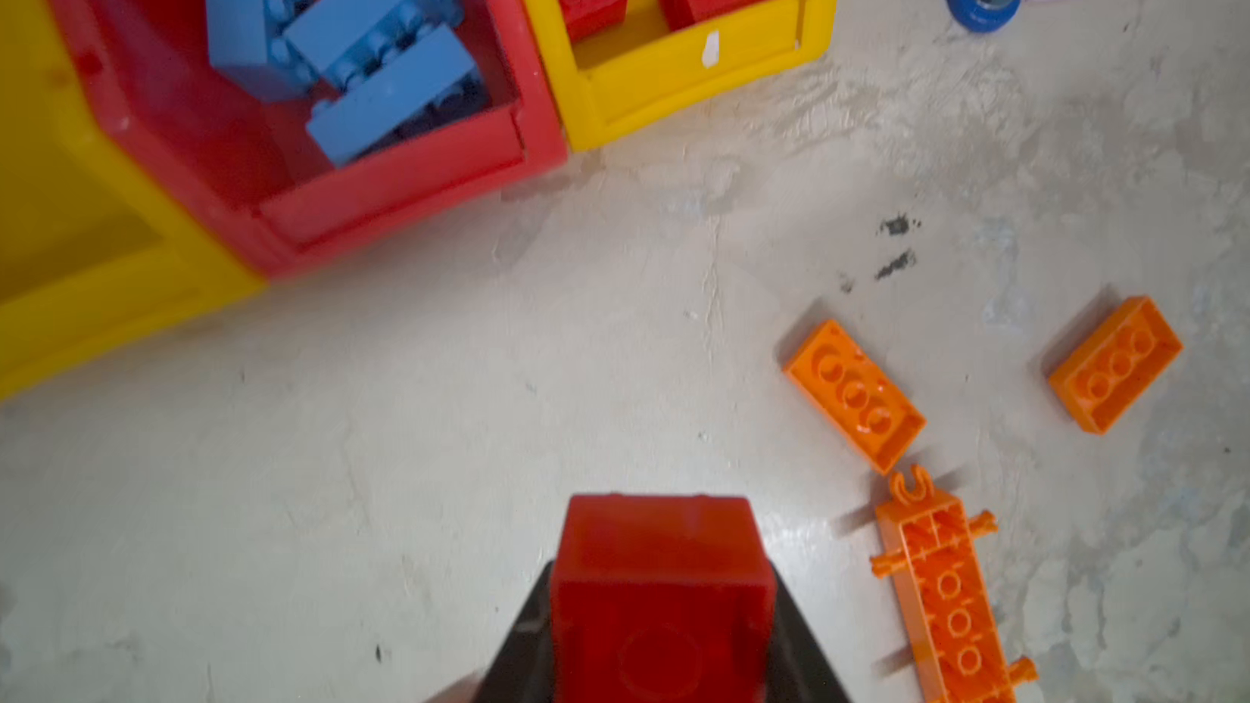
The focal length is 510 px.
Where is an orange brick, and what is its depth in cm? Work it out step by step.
Location: (831, 369)
Endpoints: (805, 342), (906, 449)
Span in pixels = sqrt((906 - 805)^2 + (449 - 342)^2) = 147 px
Physical span: about 6.5 cm
Distance = focal length * physical span / span in pixels = 510 * 6.5 / 147 = 22.6 cm
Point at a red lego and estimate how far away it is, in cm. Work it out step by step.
Location: (660, 574)
Endpoints: (553, 626), (771, 626)
Span in pixels = 771 - 553 = 218 px
Physical span: about 3.0 cm
Distance = focal length * physical span / span in pixels = 510 * 3.0 / 218 = 7.0 cm
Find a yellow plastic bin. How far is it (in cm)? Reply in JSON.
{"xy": [634, 73], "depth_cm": 19.2}
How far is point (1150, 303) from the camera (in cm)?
25.2
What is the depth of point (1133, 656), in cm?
25.7
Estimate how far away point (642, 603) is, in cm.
7.0
